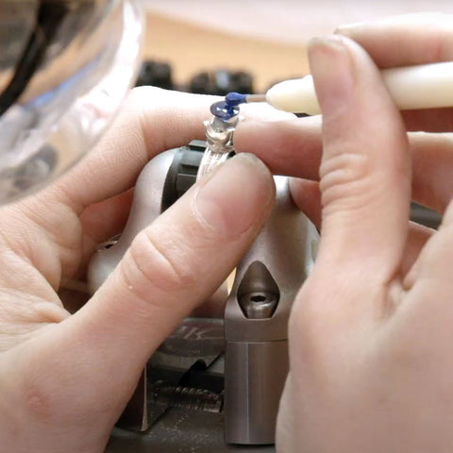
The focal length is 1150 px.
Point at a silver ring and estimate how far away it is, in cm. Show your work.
Pixel: (217, 143)
Edges: (197, 180), (235, 115)
Span in pixels = √((235 - 197)² + (180 - 115)²) = 75 px
Physical span ≈ 2.0 cm
Distance from the camera = focal length · physical span / span in pixels = 1150 · 2.0 / 75 = 30.7 cm
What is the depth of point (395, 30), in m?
0.261
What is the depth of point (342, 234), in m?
0.250
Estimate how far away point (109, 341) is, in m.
0.277
